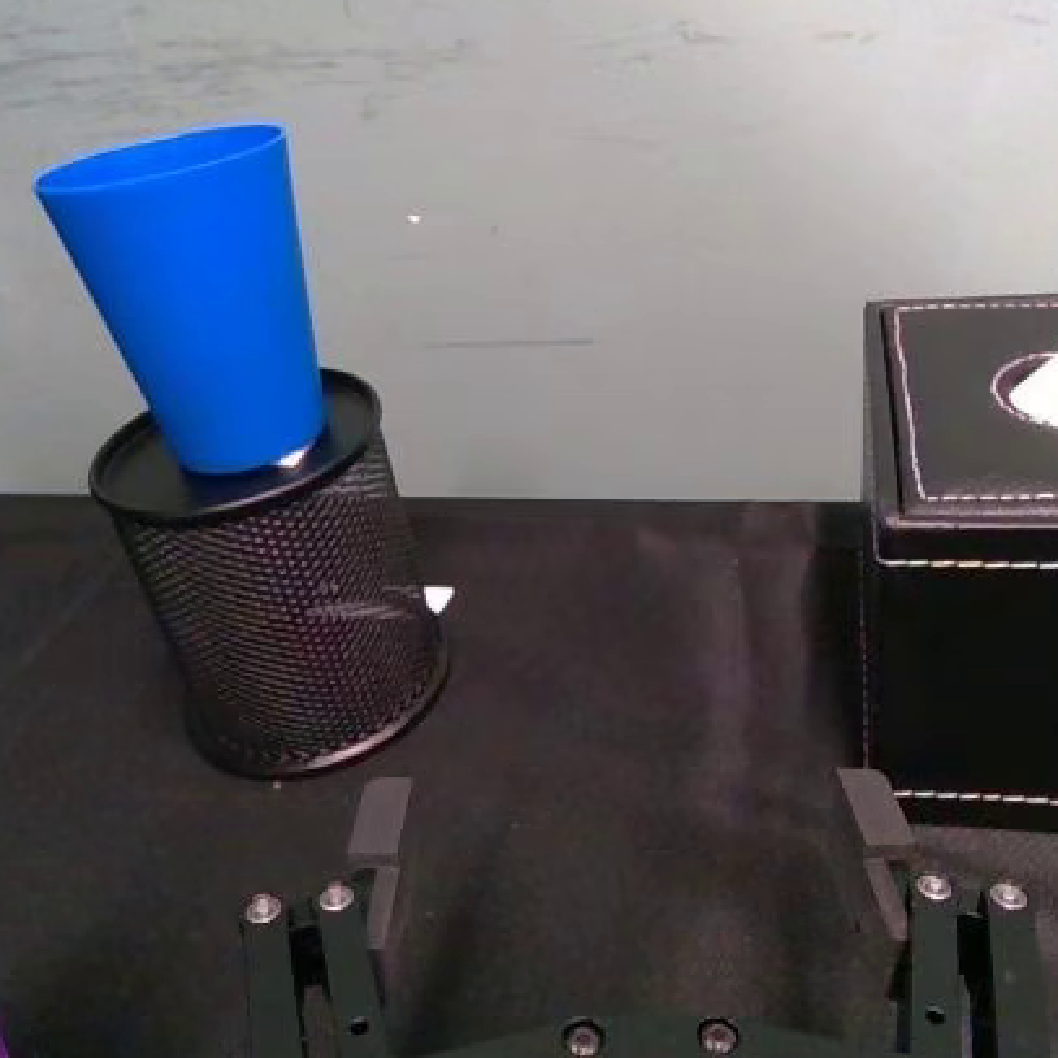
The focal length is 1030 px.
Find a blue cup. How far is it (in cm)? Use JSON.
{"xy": [178, 227], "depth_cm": 23.8}
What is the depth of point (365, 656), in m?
0.300
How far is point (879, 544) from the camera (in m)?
0.222
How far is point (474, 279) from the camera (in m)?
0.681
